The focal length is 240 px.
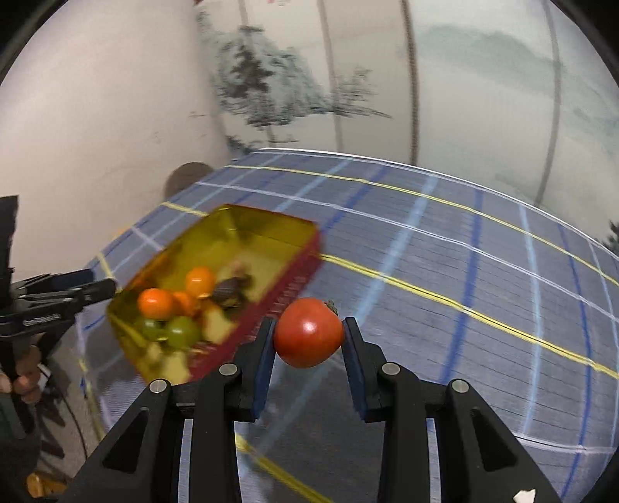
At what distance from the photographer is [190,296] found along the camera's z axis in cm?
23.9

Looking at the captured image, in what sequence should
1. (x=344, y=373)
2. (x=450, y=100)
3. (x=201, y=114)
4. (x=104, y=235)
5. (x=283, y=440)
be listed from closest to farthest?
(x=283, y=440)
(x=344, y=373)
(x=450, y=100)
(x=104, y=235)
(x=201, y=114)

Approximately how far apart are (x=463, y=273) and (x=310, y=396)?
0.216m

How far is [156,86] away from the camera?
1.012 meters

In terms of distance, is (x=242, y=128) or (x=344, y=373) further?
(x=242, y=128)

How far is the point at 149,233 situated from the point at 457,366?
0.547m

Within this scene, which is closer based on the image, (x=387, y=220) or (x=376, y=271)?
(x=376, y=271)

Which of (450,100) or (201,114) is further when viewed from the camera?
(201,114)

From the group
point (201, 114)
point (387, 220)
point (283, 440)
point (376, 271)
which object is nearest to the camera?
point (283, 440)

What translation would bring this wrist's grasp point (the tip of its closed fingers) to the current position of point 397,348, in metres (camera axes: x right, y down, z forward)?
(0.079, 0.039, 0.062)

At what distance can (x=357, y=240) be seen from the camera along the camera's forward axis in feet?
1.004

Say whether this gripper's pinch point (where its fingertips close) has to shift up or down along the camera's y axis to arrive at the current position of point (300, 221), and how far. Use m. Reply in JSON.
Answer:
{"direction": "up", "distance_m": 0.085}

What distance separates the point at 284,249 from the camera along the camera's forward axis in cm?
30.9

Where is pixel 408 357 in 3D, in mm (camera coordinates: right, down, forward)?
(88, 82, 183)

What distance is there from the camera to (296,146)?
1273mm

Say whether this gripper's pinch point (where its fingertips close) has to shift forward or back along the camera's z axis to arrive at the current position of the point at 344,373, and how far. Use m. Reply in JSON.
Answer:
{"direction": "forward", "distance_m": 0.054}

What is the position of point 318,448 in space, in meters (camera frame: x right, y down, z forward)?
(0.008, 0.140, 0.139)

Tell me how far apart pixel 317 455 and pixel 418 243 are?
0.867 feet

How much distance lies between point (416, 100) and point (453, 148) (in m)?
0.204

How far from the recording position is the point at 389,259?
0.272 meters

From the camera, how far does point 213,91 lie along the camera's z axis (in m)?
1.301

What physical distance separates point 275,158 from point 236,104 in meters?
1.102

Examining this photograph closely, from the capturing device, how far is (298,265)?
0.755 feet

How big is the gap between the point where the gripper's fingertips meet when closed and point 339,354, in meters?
0.085

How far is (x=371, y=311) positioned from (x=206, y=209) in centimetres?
38.0

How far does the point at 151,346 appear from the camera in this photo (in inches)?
8.66

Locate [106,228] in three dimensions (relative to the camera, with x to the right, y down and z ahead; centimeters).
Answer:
(-135.6, -23.7, 116.5)
